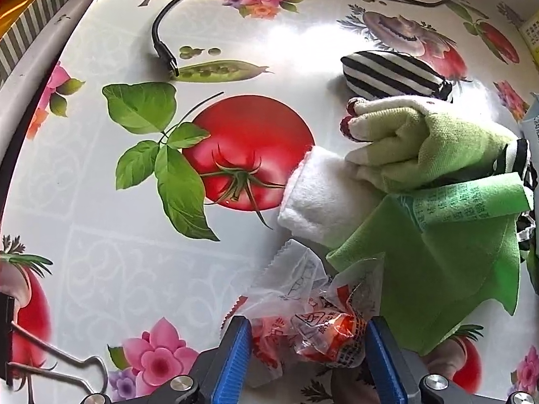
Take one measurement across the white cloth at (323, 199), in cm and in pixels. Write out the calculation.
True size ≈ 3.6 cm
Opposite edges: (291, 175), (358, 225)
Apparent size = √((358 − 291)² + (225 − 175)²) = 84 px
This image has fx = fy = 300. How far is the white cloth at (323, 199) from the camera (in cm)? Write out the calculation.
Depth = focal length × true size / apparent size = 300 × 3.6 / 84 = 12.9 cm
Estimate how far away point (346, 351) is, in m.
0.11
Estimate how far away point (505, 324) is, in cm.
17.1
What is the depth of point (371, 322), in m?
0.11
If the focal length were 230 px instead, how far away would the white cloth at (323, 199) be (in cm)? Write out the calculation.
Depth = focal length × true size / apparent size = 230 × 3.6 / 84 = 9.9 cm
